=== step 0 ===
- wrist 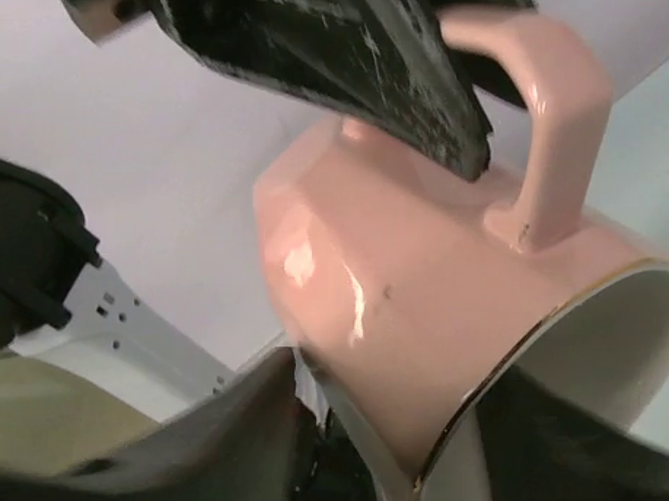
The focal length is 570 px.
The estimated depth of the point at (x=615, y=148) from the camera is 583 mm.
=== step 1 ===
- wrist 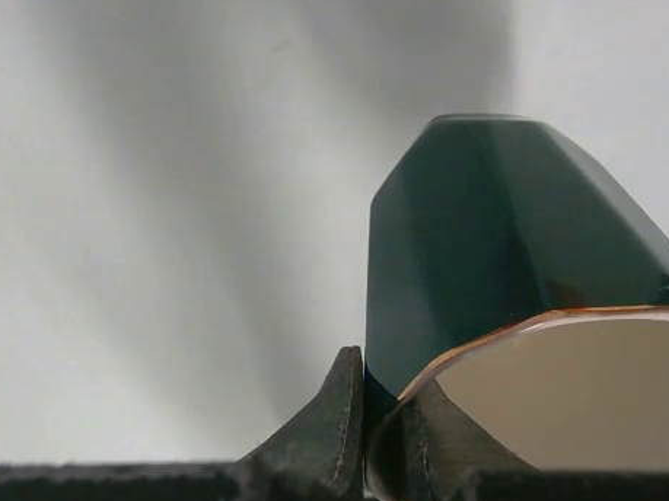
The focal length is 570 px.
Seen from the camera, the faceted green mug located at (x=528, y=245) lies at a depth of 115 mm.
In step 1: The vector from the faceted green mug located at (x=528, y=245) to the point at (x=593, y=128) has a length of 163 mm.
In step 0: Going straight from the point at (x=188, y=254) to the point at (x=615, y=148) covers 524 mm.
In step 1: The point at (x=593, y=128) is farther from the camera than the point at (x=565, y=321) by 152 mm.
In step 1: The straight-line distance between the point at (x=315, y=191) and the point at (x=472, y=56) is 95 mm.
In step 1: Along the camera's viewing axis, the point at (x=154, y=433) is 396 mm out.
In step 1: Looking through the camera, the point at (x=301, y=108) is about 260 mm away.
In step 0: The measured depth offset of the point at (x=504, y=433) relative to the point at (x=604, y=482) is 42 mm.
